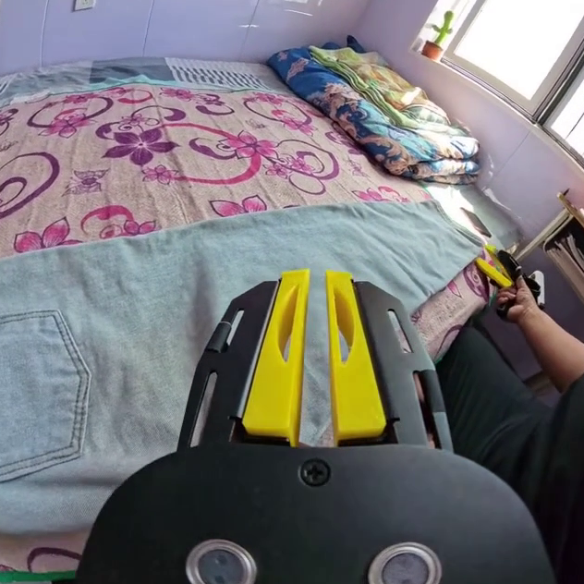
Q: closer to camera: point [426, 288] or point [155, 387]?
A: point [155, 387]
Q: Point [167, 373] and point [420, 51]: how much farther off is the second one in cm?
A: 71.2
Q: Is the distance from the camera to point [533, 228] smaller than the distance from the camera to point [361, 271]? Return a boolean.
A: False
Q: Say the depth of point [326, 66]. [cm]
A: 91.8
